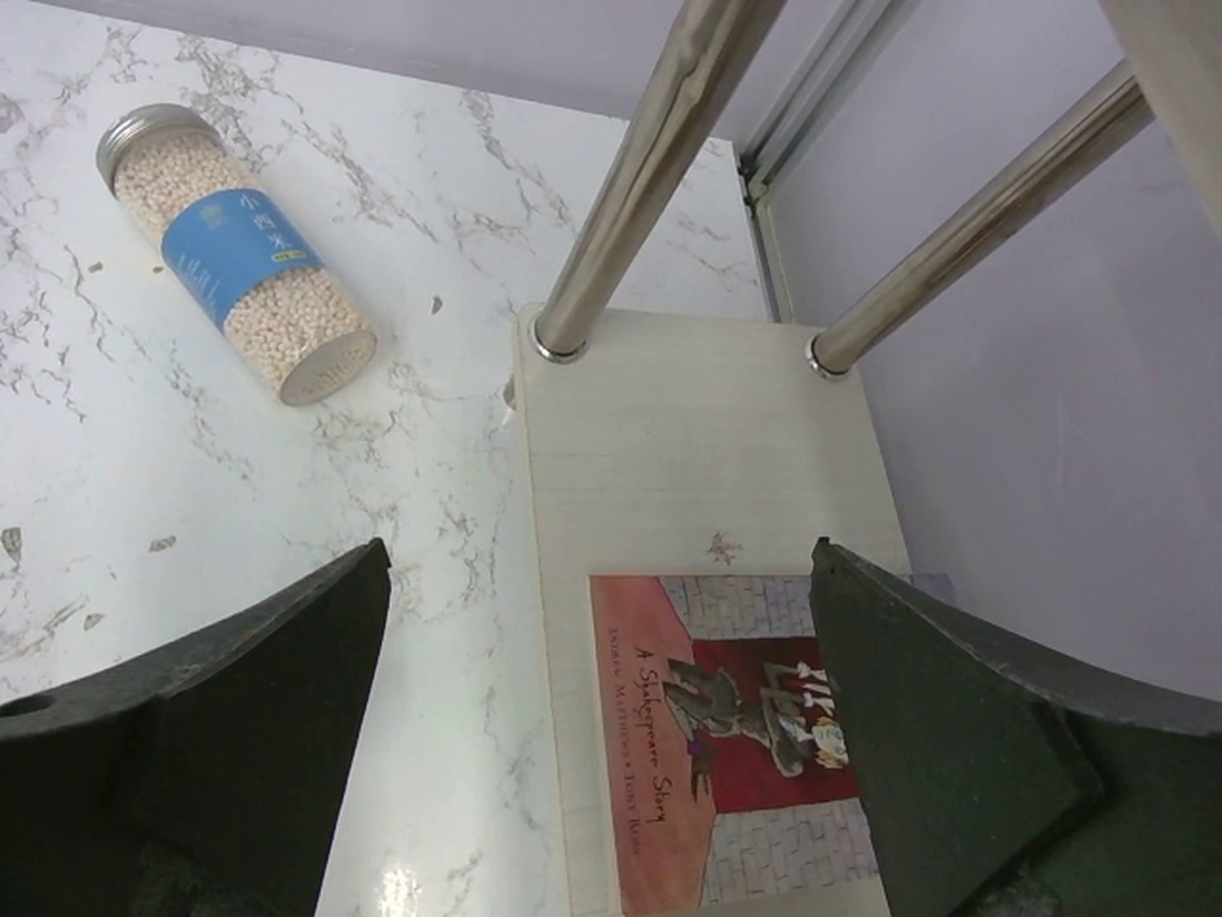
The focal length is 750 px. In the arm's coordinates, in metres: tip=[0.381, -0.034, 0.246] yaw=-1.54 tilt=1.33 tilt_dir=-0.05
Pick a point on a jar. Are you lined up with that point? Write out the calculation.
Jar: pixel (197, 201)
Where the gripper would land, going straight down: (445, 714)
Offset right in the image ≈ -0.142 m
Offset up in the image ≈ 0.211 m
Image right, in the arm's axes = (cos(yaw), sin(yaw)) = (cos(-1.54), sin(-1.54)) = (0.031, -1.000)
Image up, in the arm's axes = (-sin(yaw), cos(yaw)) = (1.000, 0.031)
Move = offset right × image right + offset up × image up = -0.142 × (0.031, -1.000) + 0.211 × (1.000, 0.031) = (0.207, 0.149) m
Target = tip + move = (0.381, -0.034) + (0.207, 0.149) = (0.588, 0.115) m
Length of the move = √(0.207² + 0.149²) = 0.255 m
Lined up (within 0.02 m)? 0.255 ≥ 0.02, so no
